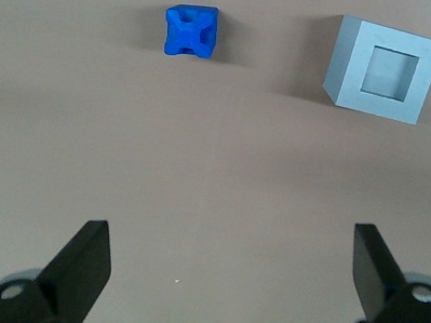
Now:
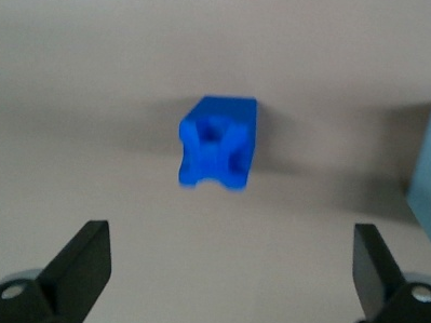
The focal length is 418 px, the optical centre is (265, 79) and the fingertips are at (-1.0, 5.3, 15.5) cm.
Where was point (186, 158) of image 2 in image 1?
[170, 33]
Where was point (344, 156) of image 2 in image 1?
[279, 52]
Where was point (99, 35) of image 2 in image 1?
out of view
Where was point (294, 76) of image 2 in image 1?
out of view
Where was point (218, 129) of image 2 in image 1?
[193, 16]
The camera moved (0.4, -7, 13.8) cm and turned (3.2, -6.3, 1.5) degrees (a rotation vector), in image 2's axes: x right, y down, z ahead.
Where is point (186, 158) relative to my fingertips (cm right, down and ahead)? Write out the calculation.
Same point in image 1: (170, 33)
Lens distortion: small
With the camera's turn undone = (170, 33) rotated by (-3.2, 6.3, -1.5) degrees = (217, 59)
Parallax in y = 59 − 158 = -99 px
Pixels from centre = 59 − 79 = -20 px
Depth = (focal length × move down − pixels from centre × move ahead) ÷ parallax = (418 × (-7) − (-20) × 13.8) ÷ (-99) = (-2926 − (-276)) ÷ (-99) = -2650 ÷ (-99) = 26.8 cm
Right of the camera = (x − centre x) × depth ÷ focal length = (186 − 265) × 26.8 ÷ 418 = -5.1 cm
Down from the camera = (y − centre y) × depth ÷ focal length = (158 − 79) × 26.8 ÷ 418 = 5.1 cm
Offset = (right, down, depth) − fingertips = (-5.1, 5.1, 26.8) − (-1.0, 5.3, 15.5) = (-4.1, -0.2, 11.3) cm
Is that point where the fingertips would close? no
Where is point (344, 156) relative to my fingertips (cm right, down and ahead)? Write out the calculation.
Same point in image 1: (279, 52)
Lens distortion: small
With the camera's turn undone = (279, 52) rotated by (-3.2, 6.3, -1.5) degrees = (325, 74)
Parallax in y = 74 − 156 = -82 px
Pixels from centre = 74 − 79 = -5 px
Depth = (focal length × move down − pixels from centre × move ahead) ÷ parallax = (418 × (-7) − (-5) × 13.8) ÷ (-82) = (-2926 − (-69)) ÷ (-82) = -2857 ÷ (-82) = 34.8 cm
Right of the camera = (x − centre x) × depth ÷ focal length = (344 − 265) × 34.8 ÷ 418 = 6.6 cm
Down from the camera = (y − centre y) × depth ÷ focal length = (156 − 79) × 34.8 ÷ 418 = 6.4 cm
Offset = (right, down, depth) − fingertips = (6.6, 6.4, 34.8) − (-1.0, 5.3, 15.5) = (7.6, 1.1, 19.3) cm
Is that point where the fingertips would close? no
